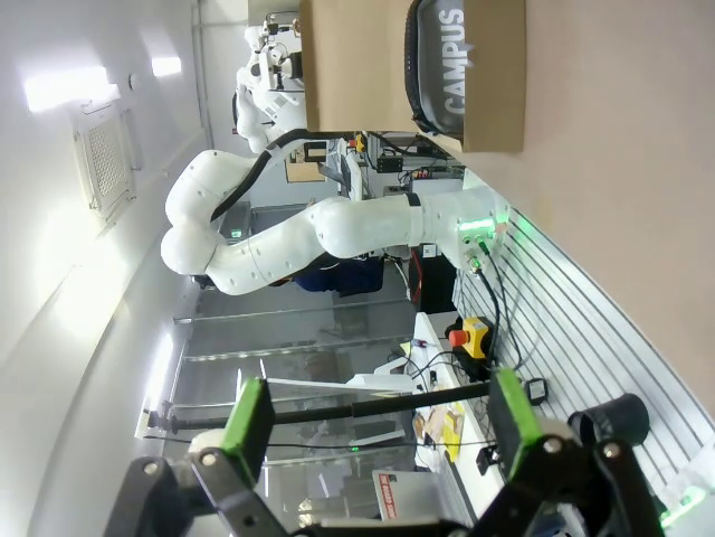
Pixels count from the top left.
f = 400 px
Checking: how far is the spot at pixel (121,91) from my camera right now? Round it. 99 inches
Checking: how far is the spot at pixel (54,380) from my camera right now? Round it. 66 inches
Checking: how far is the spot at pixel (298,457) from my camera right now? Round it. 110 inches
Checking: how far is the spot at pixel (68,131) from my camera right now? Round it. 74 inches
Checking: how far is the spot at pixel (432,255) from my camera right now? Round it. 90 inches
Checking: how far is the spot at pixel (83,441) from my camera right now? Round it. 73 inches
